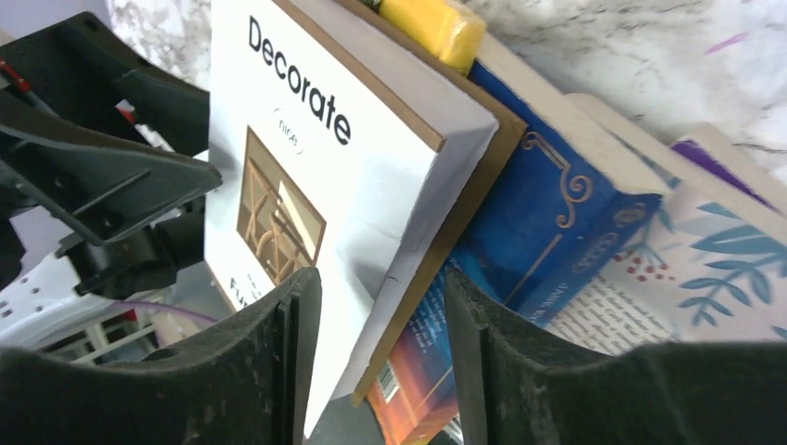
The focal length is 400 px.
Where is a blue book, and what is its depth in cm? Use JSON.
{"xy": [577, 192], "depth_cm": 11.7}
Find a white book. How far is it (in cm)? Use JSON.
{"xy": [351, 136], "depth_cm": 14.0}
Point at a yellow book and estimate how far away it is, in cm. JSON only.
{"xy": [438, 22], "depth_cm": 14.7}
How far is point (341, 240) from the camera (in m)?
0.161
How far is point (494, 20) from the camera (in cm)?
19.5
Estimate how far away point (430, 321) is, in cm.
19.1
